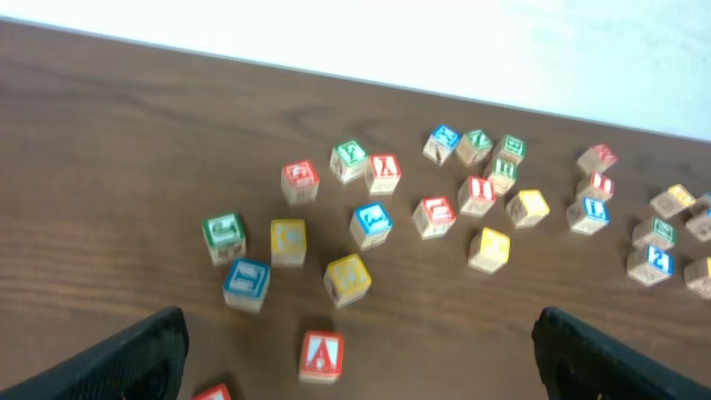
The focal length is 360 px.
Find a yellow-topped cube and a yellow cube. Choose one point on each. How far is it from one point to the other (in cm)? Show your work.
Yellow-topped cube: at (287, 228), depth: about 32.4 cm
Yellow cube: at (490, 246), depth: about 36.2 cm
Offset across the image: about 19.8 cm
Depth offset = 36.2 - 32.4 = 3.8 cm
Distance = sqrt(offset across the image^2 + depth offset^2) = sqrt(19.8^2 + 3.8^2) = 20.2 cm
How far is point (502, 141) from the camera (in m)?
0.47
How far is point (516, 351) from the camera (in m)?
0.34
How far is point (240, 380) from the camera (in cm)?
27.8
